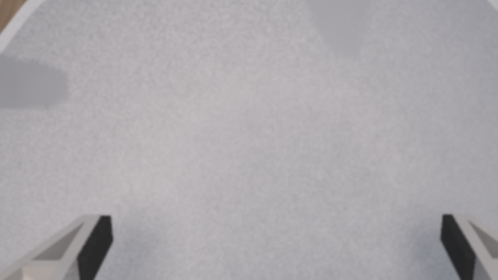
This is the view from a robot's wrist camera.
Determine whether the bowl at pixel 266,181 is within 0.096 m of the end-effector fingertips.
Yes

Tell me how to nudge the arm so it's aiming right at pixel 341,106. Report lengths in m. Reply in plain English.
Needs 0.020 m right and 0.010 m up to point at pixel 341,106.

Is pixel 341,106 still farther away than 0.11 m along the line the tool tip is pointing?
No

